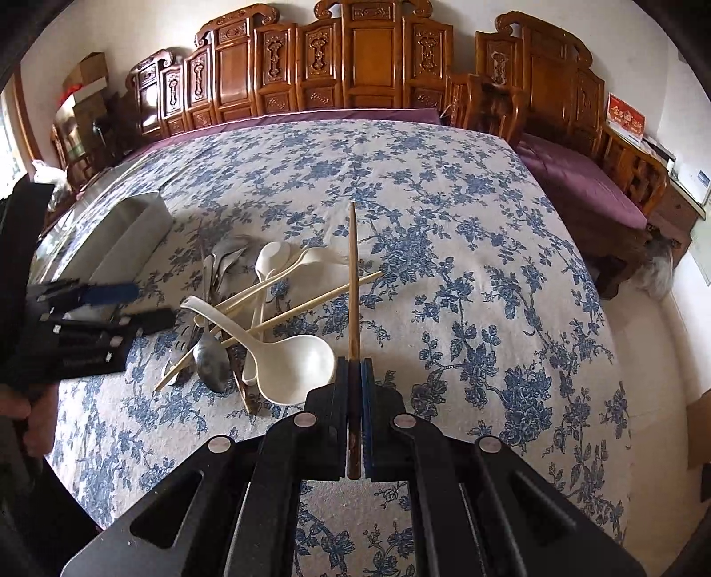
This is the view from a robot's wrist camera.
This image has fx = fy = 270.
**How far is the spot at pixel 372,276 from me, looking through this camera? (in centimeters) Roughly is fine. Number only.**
24

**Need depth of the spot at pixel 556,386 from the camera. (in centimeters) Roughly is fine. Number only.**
17

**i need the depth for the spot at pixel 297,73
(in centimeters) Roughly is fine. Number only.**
92

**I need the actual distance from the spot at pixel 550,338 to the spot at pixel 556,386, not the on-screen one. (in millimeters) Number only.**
46

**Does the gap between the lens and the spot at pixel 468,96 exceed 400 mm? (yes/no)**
Yes

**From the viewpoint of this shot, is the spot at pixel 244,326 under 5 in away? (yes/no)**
No

